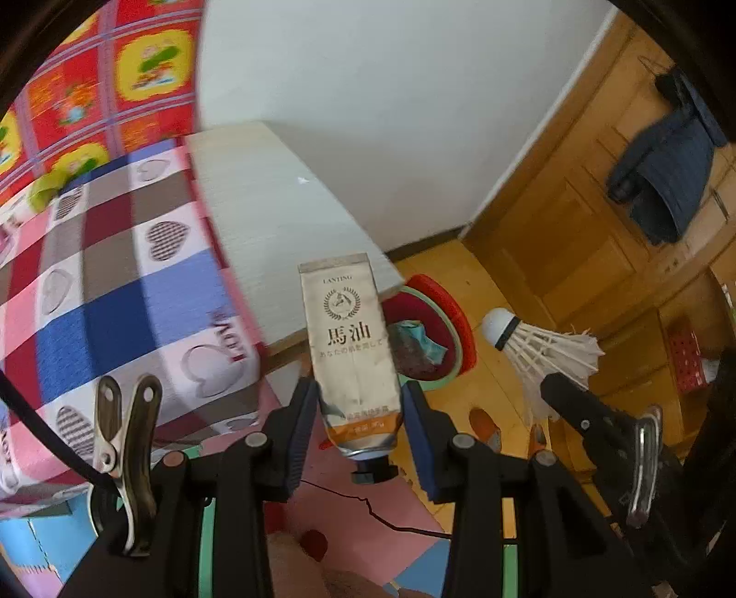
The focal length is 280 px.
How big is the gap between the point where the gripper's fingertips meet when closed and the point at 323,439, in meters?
0.867

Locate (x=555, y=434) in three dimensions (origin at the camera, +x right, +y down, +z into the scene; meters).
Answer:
(1.037, 0.624, 1.103)

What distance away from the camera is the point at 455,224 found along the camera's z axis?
1438 millimetres

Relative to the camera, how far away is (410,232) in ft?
3.964

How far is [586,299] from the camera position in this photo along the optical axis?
106.5 centimetres

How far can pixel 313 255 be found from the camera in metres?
0.277

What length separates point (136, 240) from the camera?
0.223 meters

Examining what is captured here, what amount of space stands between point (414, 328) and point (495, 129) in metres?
0.856

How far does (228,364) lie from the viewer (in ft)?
0.666

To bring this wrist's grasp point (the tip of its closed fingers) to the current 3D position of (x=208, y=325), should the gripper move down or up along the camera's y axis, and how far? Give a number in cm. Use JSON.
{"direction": "up", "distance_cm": 2.6}

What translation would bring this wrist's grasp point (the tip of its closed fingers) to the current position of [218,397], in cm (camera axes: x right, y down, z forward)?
(-11.9, 3.6, 8.3)

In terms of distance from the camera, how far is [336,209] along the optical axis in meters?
0.323

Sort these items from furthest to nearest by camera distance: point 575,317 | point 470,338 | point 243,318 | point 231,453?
point 575,317 > point 470,338 > point 243,318 > point 231,453

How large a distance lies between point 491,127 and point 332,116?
2.239 ft

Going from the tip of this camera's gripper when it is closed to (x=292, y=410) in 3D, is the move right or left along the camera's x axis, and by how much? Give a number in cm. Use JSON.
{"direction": "left", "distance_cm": 2.3}

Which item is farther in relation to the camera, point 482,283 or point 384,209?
point 482,283

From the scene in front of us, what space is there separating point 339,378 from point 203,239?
0.736 feet

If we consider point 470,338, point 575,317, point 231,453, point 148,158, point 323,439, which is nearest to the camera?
point 231,453

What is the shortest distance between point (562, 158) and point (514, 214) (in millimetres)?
431

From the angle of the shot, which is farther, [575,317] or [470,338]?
[575,317]

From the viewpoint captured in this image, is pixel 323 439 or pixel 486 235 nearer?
pixel 323 439

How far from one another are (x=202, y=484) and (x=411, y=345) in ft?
2.036

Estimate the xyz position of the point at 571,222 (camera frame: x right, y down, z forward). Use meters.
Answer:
(1.023, -0.439, 1.008)

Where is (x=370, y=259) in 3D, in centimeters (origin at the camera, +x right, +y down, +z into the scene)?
(1.4, -5.9, 29.8)

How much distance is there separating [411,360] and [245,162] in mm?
560

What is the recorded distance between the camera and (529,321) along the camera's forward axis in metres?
1.418

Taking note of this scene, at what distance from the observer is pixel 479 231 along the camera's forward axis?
1513 mm
